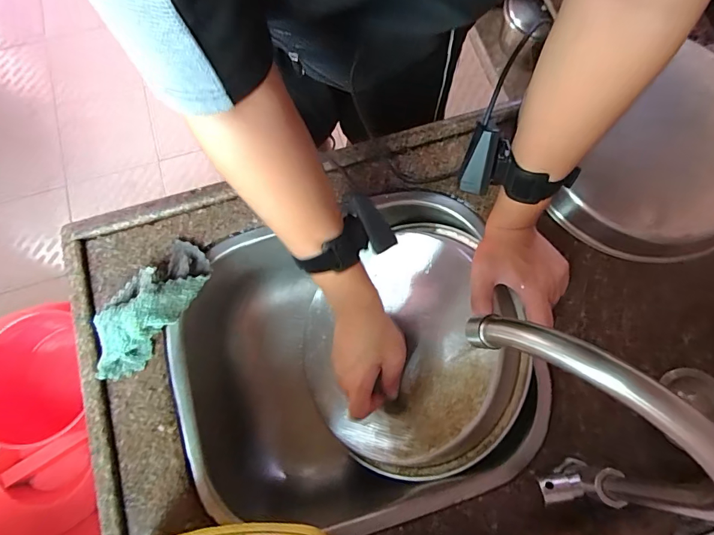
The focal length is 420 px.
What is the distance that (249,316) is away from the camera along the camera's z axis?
2.008 feet

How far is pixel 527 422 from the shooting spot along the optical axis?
17.95 inches

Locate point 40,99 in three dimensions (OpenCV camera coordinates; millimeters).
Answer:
(-1049, -559, 1431)

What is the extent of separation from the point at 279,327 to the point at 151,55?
42.9 cm

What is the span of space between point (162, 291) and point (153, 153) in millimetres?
1122

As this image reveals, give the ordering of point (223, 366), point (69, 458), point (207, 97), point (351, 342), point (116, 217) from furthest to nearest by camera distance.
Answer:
point (69, 458) > point (223, 366) > point (116, 217) > point (351, 342) > point (207, 97)

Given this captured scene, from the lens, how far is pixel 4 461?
27.68 inches

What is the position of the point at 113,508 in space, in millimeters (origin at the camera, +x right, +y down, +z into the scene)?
(-242, 240, 426)

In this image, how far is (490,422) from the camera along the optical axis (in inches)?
18.22

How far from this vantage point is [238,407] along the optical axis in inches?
23.29

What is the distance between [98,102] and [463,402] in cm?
158.3

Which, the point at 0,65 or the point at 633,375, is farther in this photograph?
the point at 0,65

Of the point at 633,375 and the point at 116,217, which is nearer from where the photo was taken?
the point at 633,375

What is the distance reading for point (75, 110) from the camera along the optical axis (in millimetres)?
1434

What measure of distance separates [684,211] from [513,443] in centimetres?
32.4

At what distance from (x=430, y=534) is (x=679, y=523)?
0.219m

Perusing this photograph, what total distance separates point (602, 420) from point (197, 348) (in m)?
0.495

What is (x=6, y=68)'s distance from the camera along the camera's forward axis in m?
1.442

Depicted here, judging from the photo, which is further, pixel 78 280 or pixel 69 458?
pixel 69 458

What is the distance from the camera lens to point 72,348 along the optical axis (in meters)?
0.814

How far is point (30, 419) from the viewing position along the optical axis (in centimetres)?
74.4

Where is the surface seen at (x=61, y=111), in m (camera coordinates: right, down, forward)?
(-0.969, -0.513, 1.414)

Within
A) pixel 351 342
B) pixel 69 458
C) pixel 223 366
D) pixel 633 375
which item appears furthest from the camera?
pixel 69 458
